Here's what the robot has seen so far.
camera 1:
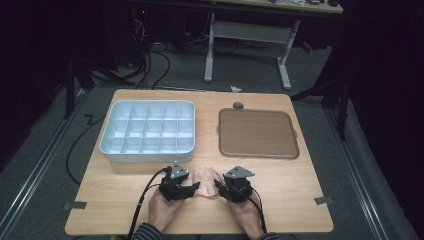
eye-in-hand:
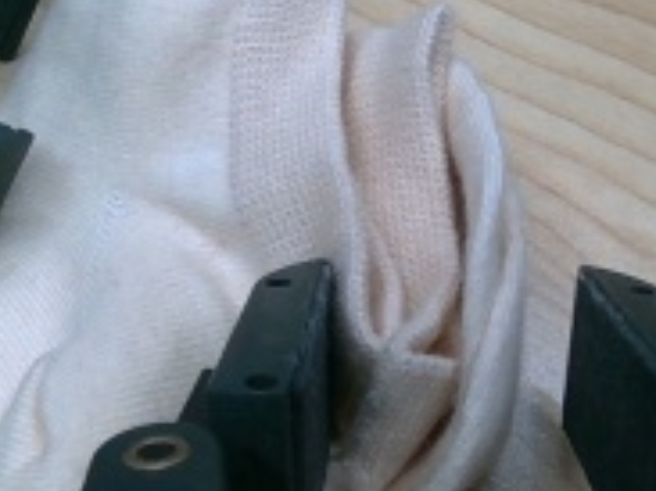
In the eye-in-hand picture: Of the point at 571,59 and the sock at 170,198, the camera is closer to the sock at 170,198.
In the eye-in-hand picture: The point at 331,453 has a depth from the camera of 0.089 m.
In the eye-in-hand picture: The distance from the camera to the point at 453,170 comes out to 0.100 m.
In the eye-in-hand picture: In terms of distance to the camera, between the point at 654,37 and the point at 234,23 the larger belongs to the point at 654,37.
